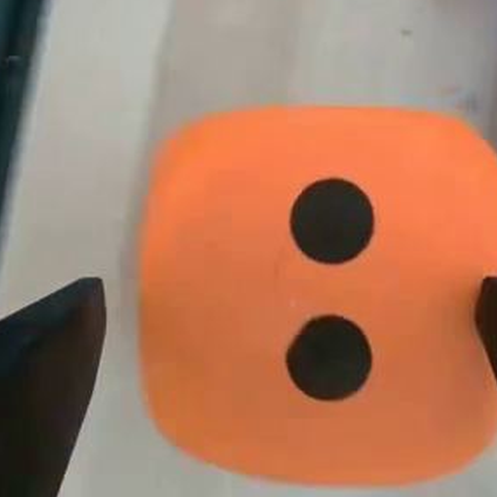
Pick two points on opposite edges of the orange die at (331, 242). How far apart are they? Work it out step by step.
Real span: about 7.3 cm
Endpoints: (331, 108), (331, 483)
Span in pixels = 483 - 108 = 375 px
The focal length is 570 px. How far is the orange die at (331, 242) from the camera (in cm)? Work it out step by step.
Distance = focal length * real span / span in pixels = 570 * 7.3 / 375 = 11.1 cm
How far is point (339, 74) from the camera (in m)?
0.198
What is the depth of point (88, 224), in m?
0.204
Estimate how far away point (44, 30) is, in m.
0.208
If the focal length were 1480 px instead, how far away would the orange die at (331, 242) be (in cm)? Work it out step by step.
Distance = focal length * real span / span in pixels = 1480 * 7.3 / 375 = 28.8 cm
